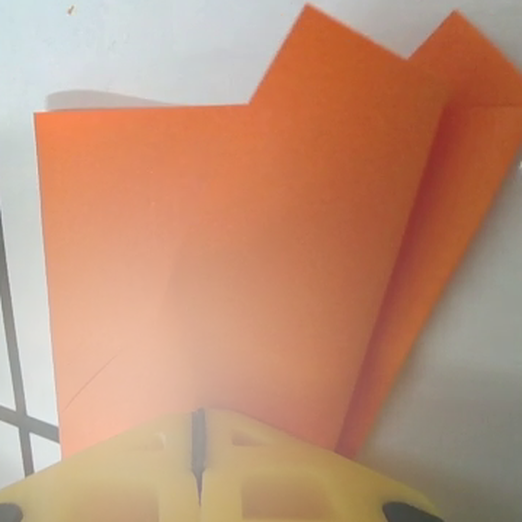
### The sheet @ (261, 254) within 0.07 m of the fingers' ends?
yes

